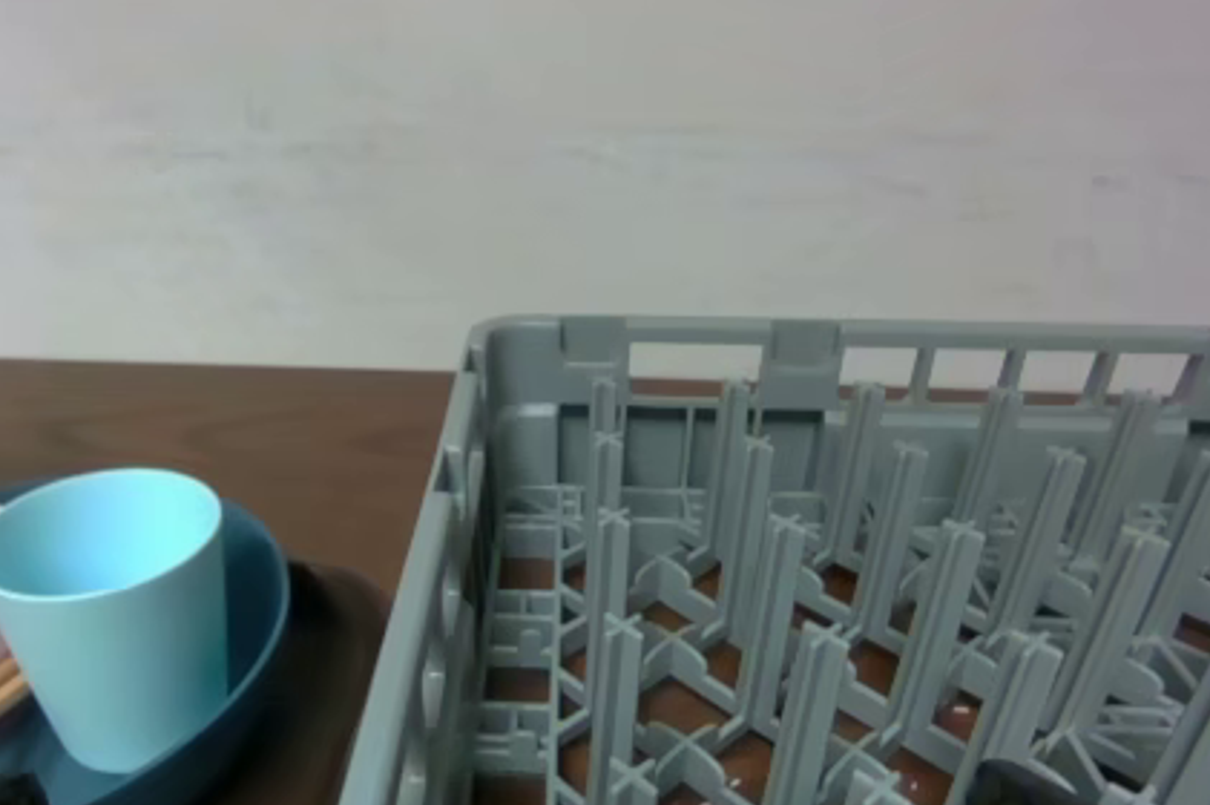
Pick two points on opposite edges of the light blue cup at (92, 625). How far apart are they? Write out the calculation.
Real size ~ 6.6 cm
Edge pixels: (21, 664), (219, 558)
Size in pixels = sqrt((219 - 21)**2 + (664 - 558)**2) = 225 px
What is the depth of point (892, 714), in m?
0.306
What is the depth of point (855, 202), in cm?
54.2
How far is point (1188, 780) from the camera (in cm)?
25.4
